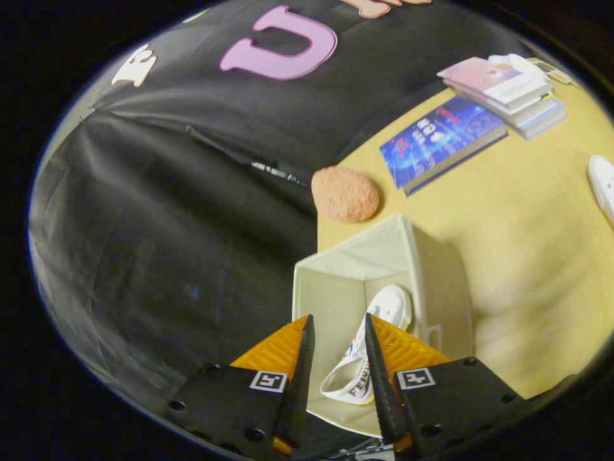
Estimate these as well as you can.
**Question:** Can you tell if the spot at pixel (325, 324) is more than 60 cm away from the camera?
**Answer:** No

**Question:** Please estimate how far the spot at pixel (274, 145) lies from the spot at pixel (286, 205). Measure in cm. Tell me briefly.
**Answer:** I'd say 25.1 cm.

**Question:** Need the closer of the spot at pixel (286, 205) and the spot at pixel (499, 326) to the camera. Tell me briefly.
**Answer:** The spot at pixel (499, 326), it seems.

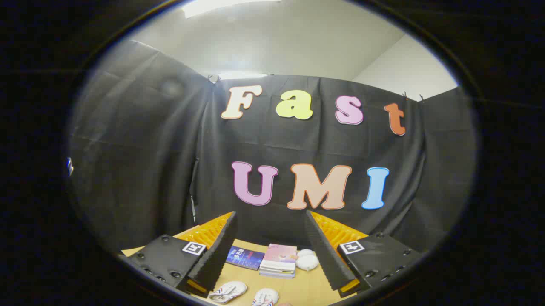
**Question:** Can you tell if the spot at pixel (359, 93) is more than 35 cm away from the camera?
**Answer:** Yes

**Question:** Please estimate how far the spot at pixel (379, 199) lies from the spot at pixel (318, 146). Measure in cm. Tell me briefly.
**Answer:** I'd say 53.6 cm.

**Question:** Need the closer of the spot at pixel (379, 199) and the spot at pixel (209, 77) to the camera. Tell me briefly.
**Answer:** The spot at pixel (379, 199), it seems.

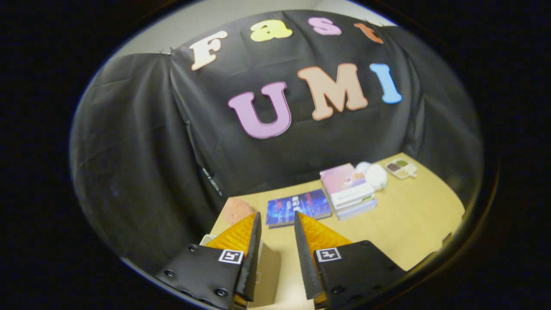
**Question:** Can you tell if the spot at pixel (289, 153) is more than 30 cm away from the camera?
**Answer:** Yes

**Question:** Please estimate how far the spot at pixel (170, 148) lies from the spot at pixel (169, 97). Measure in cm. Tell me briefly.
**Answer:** I'd say 38.1 cm.

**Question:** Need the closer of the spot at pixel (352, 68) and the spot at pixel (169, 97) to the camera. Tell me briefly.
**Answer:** The spot at pixel (352, 68), it seems.

